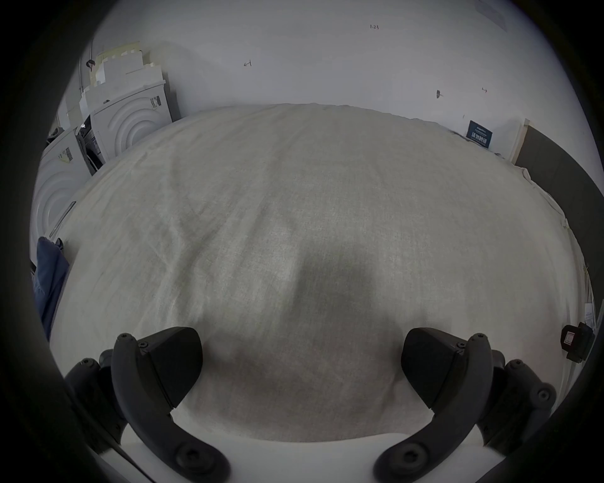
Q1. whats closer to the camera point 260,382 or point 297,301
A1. point 260,382

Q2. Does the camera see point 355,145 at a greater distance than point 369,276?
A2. yes

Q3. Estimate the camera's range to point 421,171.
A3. approx. 19 centimetres

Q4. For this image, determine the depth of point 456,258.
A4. approx. 11 centimetres

